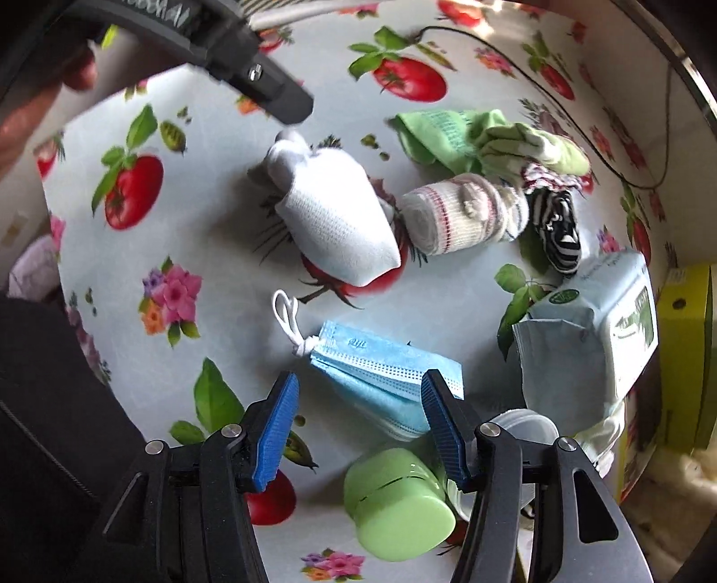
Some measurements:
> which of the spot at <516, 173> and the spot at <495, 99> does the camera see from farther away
the spot at <495, 99>
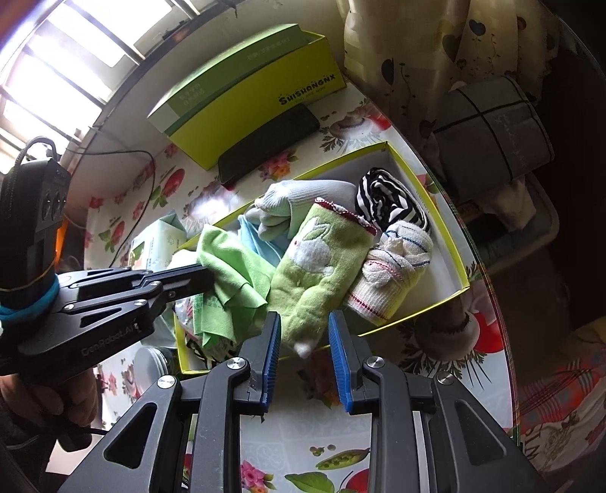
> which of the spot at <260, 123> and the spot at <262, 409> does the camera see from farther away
the spot at <260, 123>
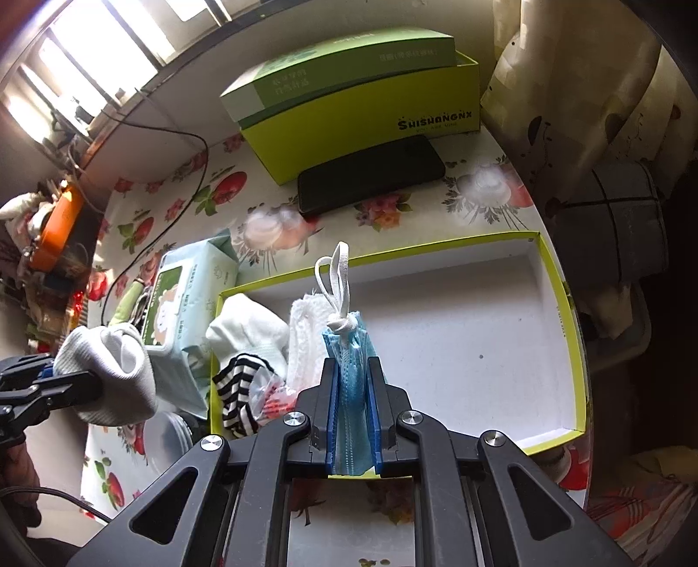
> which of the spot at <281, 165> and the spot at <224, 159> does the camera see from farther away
the spot at <224, 159>
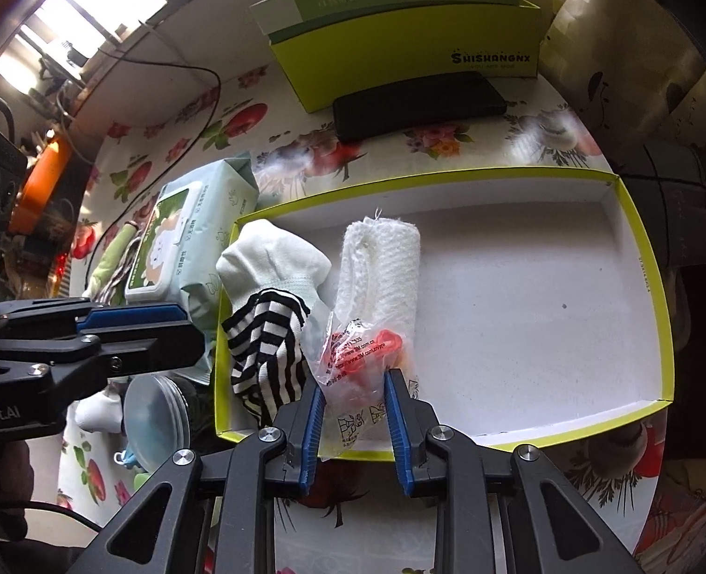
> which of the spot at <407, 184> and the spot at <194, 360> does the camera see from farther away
the spot at <407, 184>
